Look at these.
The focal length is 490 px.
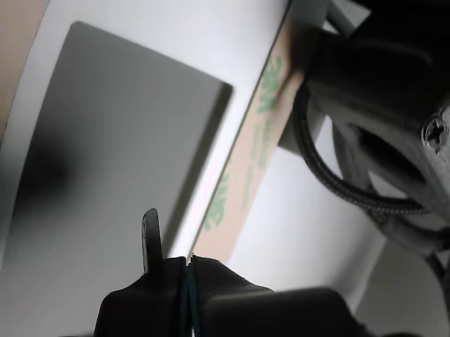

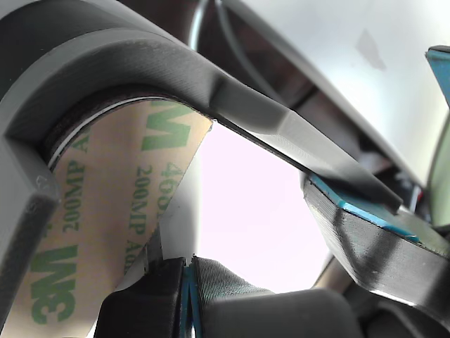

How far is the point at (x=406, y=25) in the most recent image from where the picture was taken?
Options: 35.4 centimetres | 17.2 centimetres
35.4 centimetres
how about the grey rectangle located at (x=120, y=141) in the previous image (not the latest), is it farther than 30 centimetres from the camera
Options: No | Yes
No
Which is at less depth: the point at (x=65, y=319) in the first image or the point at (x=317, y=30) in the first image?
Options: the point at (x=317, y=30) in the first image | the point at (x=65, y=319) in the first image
the point at (x=65, y=319) in the first image
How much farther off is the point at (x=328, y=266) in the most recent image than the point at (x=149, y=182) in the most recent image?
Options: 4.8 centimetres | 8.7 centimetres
8.7 centimetres
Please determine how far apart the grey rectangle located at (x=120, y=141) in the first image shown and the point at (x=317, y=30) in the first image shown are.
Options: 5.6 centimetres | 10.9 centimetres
10.9 centimetres
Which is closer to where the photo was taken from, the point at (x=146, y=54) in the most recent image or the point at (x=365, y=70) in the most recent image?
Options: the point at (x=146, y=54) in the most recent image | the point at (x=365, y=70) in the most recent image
the point at (x=146, y=54) in the most recent image
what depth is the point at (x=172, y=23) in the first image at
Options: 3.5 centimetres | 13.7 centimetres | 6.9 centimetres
13.7 centimetres
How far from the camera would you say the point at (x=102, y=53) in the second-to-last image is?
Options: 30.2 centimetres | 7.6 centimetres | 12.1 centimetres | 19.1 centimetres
12.1 centimetres
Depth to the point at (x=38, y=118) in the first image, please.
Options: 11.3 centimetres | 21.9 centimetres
11.3 centimetres
